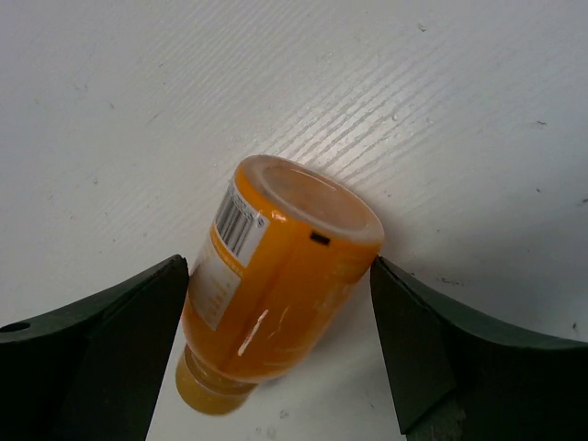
### In the left-right direction, how far is the orange bottle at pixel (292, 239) from the fingers? Use millimetres. A rough figure will do. Count right as positive.
+6

